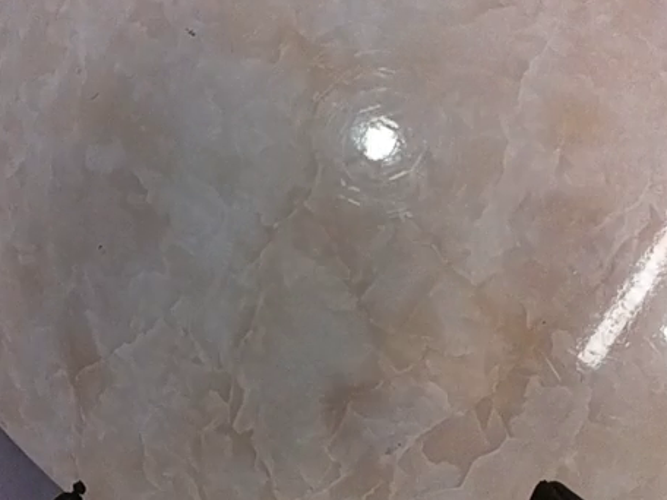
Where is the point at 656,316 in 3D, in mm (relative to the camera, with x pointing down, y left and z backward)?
(25, -130, -179)

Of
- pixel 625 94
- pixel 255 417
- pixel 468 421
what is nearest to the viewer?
pixel 625 94

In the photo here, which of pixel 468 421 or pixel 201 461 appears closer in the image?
pixel 468 421

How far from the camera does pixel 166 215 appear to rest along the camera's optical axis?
0.742ft

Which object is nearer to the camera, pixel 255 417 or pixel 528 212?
pixel 528 212

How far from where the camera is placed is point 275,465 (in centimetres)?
22.7

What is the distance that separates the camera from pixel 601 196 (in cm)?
18.1

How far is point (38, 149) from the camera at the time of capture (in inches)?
9.54

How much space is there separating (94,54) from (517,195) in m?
0.21

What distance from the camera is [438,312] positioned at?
20.1 cm

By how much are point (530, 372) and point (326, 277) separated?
0.302 ft

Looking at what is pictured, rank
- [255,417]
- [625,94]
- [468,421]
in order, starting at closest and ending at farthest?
[625,94]
[468,421]
[255,417]

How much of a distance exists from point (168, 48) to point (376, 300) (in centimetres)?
14.6

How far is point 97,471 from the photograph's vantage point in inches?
10.11

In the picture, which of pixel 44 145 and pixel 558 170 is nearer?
pixel 558 170

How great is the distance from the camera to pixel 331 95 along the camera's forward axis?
0.664 feet

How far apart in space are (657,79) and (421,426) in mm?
172

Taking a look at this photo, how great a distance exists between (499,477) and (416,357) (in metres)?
0.07

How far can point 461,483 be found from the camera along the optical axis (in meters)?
0.21

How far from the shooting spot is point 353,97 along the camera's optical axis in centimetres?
20.0

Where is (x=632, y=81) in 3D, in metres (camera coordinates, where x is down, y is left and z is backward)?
(-0.066, -0.117, -0.172)

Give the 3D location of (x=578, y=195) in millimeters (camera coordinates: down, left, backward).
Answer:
(-21, -94, -183)

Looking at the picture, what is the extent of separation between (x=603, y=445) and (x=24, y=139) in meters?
0.32
